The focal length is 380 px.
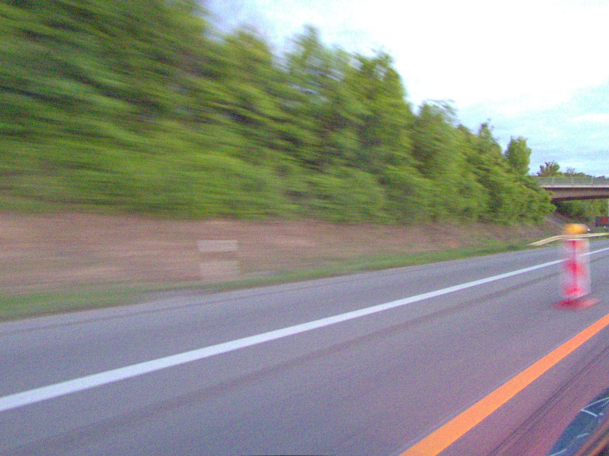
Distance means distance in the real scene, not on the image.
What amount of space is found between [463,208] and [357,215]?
12.5 m

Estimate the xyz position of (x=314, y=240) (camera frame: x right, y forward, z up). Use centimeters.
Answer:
(43, 1673, -52)

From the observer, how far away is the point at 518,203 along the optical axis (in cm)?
4114

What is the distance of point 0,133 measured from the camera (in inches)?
453

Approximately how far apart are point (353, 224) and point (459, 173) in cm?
1482

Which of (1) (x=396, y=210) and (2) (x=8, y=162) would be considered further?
(1) (x=396, y=210)

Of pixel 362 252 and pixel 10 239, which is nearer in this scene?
pixel 10 239

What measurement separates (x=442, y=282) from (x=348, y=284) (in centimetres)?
257

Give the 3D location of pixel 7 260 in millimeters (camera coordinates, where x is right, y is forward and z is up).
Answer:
(-7057, 8708, -746)

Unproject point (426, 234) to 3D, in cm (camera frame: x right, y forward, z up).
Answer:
(769, 2423, -39)

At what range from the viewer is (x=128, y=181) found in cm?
1148

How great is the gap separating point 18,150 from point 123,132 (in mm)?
3016

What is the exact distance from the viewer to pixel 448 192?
27025 millimetres

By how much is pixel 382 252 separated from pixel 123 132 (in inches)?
478

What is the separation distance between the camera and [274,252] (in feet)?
46.7

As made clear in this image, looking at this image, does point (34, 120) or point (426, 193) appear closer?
point (34, 120)

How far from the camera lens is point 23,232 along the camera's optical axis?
31.6 ft

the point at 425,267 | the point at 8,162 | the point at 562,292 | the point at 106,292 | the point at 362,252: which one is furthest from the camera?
the point at 362,252

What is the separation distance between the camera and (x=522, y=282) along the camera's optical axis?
1021 centimetres

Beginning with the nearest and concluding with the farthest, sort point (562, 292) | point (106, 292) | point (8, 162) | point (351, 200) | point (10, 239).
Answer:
1. point (106, 292)
2. point (562, 292)
3. point (10, 239)
4. point (8, 162)
5. point (351, 200)

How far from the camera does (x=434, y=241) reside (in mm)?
23634

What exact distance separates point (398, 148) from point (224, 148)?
11.6 m

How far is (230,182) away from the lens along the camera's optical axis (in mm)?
14099
